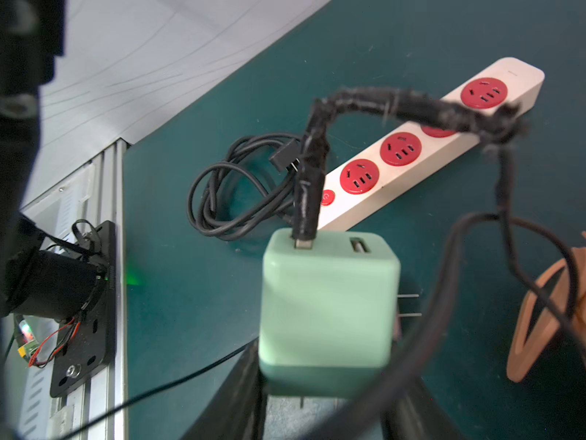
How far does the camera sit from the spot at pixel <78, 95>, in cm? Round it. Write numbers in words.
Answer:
Forty-seven centimetres
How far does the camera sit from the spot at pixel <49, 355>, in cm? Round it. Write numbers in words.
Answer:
Thirty centimetres
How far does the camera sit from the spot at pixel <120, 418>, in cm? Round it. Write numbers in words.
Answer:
Twenty-five centimetres
